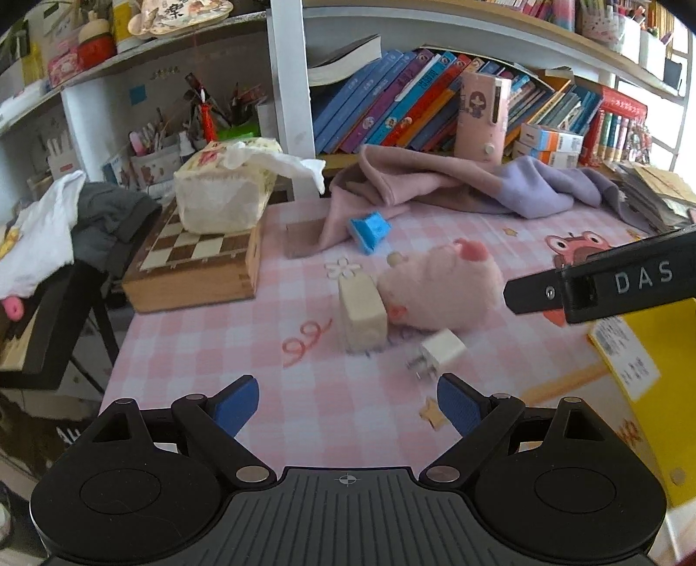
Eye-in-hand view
I'm about to grab the pink plush located at x=450, y=285. How wide is it? -> 7 cm.
I need the length of the pink plush located at x=450, y=285. -> 10 cm.
How far into the scene is the box located at x=542, y=138, counting from the camera? -> 46 cm.
